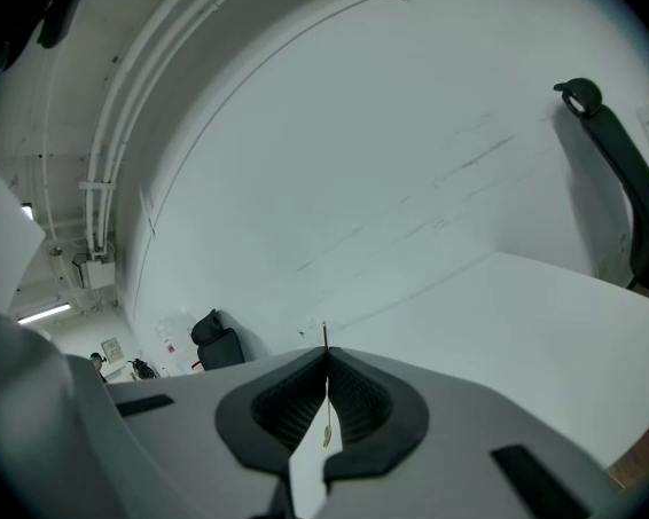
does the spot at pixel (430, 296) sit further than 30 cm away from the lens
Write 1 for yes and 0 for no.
1
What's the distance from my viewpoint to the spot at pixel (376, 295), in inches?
24.7
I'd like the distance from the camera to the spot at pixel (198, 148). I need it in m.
0.899
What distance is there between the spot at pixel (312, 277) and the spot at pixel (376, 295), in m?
0.269
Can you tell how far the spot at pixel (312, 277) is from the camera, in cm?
71.7
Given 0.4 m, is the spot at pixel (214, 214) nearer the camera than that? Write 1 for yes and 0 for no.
0
